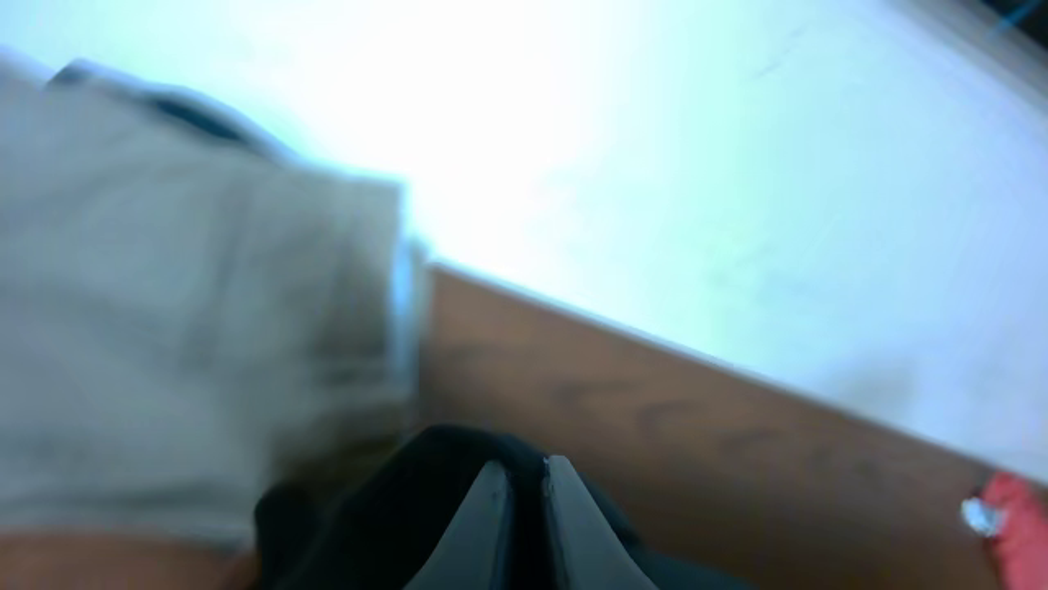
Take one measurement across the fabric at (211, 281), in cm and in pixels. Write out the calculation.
Physical size ≈ 24.7 cm
Opposite edges: (211, 141), (211, 543)
Size in the image = 543 - 141 = 402 px
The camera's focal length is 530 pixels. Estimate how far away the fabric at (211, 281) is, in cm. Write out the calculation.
Depth = focal length × physical size / size in the image = 530 × 24.7 / 402 = 32.6 cm
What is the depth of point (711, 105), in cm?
38.3
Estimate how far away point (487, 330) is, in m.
0.508
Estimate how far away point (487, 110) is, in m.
0.389
